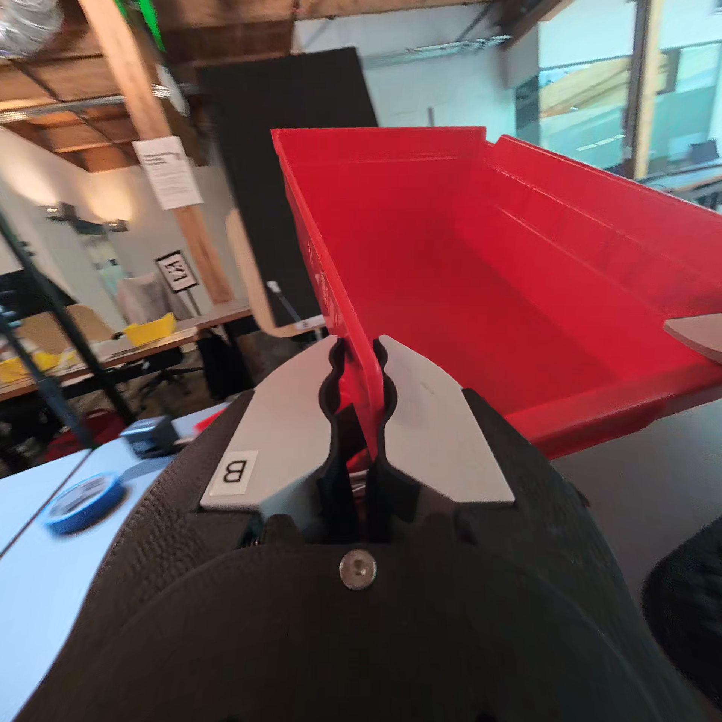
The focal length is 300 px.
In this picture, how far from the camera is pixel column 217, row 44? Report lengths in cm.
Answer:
371.6 cm
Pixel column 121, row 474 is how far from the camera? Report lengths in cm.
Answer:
52.4 cm
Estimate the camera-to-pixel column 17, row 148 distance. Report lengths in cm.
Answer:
367.1 cm
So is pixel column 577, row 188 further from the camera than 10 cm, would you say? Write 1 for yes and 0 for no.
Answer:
1
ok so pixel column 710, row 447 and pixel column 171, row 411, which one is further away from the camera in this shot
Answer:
pixel column 171, row 411
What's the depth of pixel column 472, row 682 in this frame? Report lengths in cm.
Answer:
3.9 cm
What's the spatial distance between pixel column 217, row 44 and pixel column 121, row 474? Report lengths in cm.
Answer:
535.3 cm
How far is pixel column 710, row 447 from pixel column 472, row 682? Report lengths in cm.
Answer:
44.4 cm
